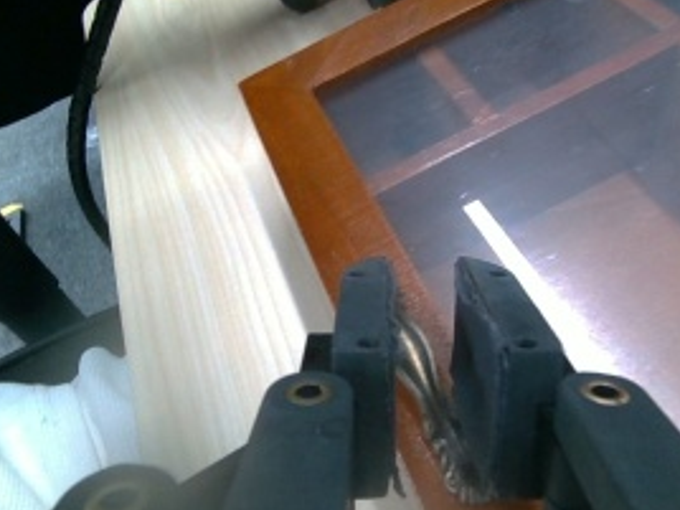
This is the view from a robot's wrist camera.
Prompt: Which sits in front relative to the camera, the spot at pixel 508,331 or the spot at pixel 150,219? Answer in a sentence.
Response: Comparing the spot at pixel 508,331 and the spot at pixel 150,219, the smaller distance from the camera belongs to the spot at pixel 508,331.

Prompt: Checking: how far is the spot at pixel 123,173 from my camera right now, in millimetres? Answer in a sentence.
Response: The spot at pixel 123,173 lies at roughly 297 mm from the camera.

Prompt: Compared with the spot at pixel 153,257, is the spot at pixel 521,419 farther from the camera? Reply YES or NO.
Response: NO

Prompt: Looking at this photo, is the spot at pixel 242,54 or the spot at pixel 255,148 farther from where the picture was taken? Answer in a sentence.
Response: Of the pair the spot at pixel 242,54 and the spot at pixel 255,148, the one farther out is the spot at pixel 242,54.

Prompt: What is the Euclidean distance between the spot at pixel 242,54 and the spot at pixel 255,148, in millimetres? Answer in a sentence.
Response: The estimated distance from the spot at pixel 255,148 to the spot at pixel 242,54 is 82 mm.

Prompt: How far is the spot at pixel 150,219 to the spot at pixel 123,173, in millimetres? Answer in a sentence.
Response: The segment joining the spot at pixel 150,219 and the spot at pixel 123,173 has a length of 44 mm.

